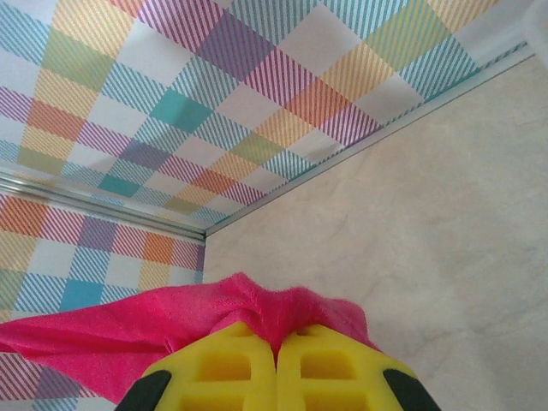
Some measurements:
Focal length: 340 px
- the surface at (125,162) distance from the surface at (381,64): 56.6 cm
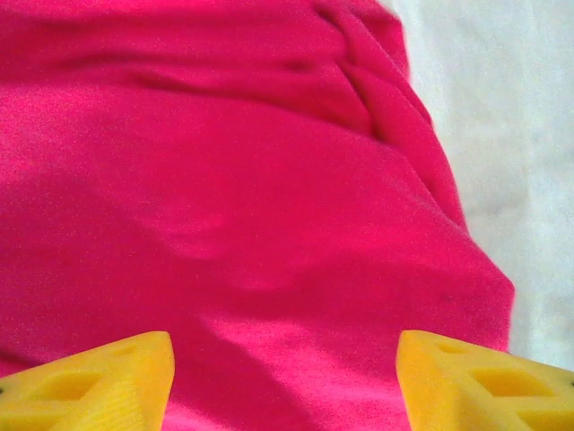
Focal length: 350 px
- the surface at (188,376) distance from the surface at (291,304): 6.2 cm
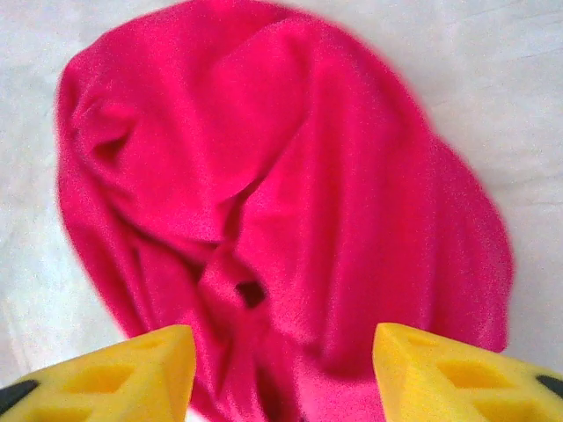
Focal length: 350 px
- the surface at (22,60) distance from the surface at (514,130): 51.1 cm
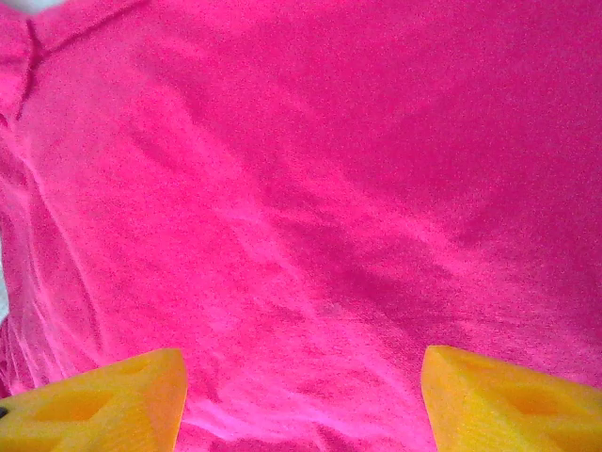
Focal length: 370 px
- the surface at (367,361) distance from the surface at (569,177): 9.8 cm
